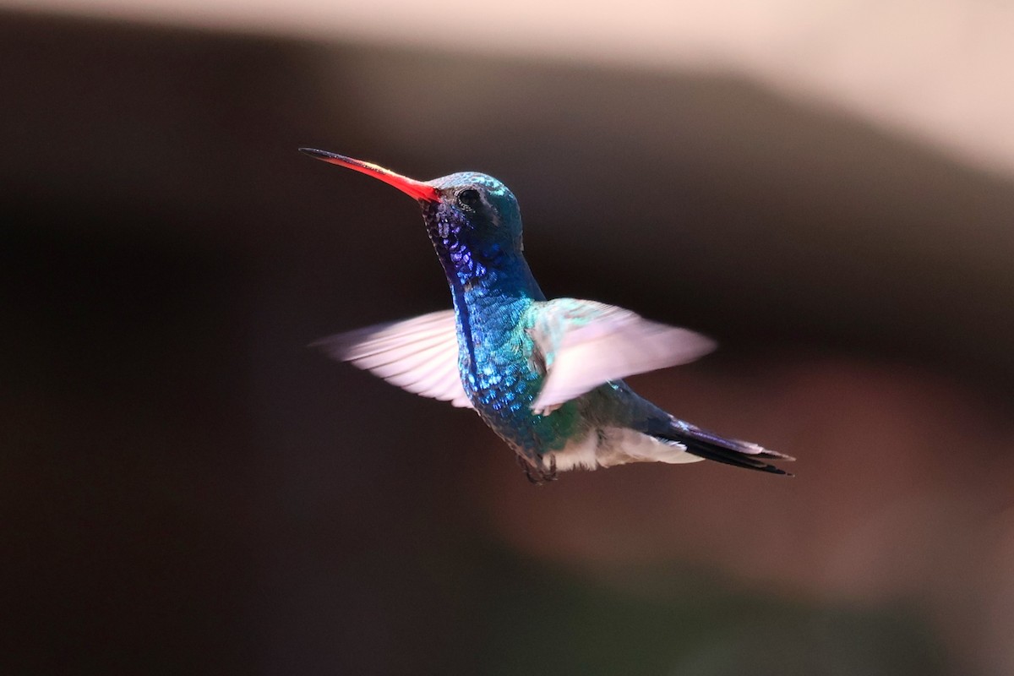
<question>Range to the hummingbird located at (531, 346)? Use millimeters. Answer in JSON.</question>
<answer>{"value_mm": 170}</answer>
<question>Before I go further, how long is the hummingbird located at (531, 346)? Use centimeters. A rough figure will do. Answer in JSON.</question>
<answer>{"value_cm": 9}</answer>
